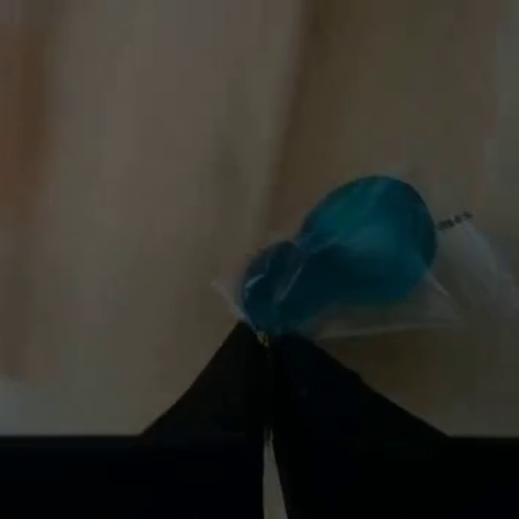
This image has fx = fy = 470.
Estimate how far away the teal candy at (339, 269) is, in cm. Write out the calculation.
Actual span ≈ 2.5 cm
Edge pixels: (316, 206), (352, 305)
Span in the image = √((352 - 316)² + (305 - 206)²) = 105 px
Depth = focal length · actual span / span in the image = 470 · 2.5 / 105 = 11.2 cm
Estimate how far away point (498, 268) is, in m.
0.108
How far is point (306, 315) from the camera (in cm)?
10.8
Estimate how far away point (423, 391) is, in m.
0.113
